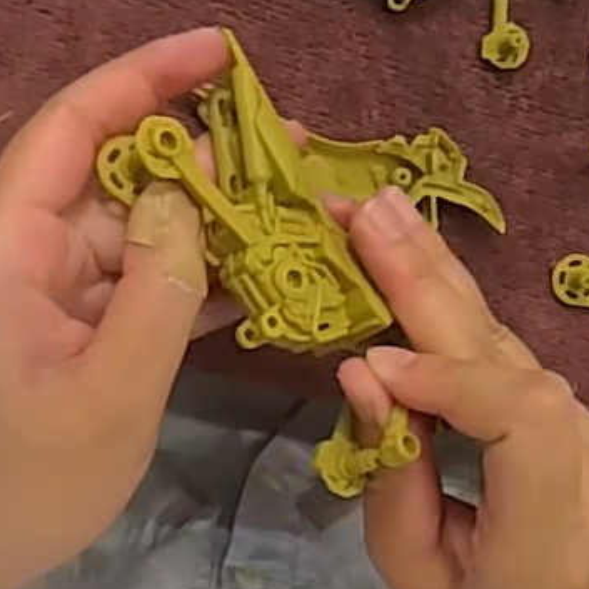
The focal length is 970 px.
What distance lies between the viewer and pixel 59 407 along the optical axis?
7.90 inches

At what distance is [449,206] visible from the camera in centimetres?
30.5

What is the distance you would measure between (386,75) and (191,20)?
0.206 feet

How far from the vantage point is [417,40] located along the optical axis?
30.5cm

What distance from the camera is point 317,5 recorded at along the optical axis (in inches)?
11.83

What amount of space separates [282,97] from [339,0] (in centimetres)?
3.4

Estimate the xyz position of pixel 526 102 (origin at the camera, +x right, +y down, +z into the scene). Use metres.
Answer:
(0.074, -0.062, 0.312)

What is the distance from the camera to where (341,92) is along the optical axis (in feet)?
1.005

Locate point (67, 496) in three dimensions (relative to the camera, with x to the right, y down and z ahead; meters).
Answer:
(-0.048, 0.043, 0.206)

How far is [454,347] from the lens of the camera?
220mm

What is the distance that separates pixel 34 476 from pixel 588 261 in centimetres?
19.3

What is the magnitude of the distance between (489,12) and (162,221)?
0.151 metres

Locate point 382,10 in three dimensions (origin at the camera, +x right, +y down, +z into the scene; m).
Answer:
(0.027, -0.088, 0.301)

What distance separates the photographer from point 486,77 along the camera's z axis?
12.17 inches

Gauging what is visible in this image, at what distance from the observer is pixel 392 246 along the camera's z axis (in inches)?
8.79

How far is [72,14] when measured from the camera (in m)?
0.291
